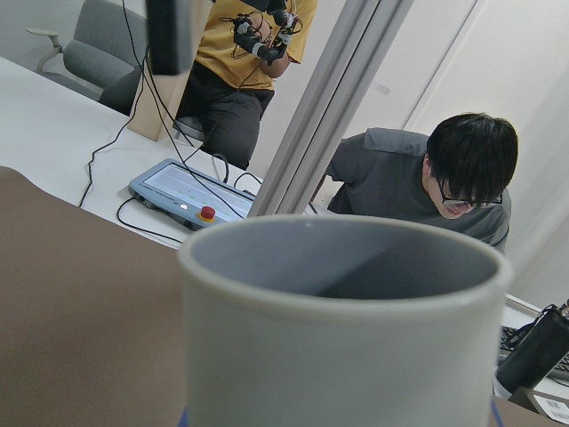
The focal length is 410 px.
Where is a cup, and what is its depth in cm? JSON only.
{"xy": [332, 320], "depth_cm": 7.6}
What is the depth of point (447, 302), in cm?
8.3
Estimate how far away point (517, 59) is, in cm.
216.0
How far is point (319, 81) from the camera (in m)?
0.448
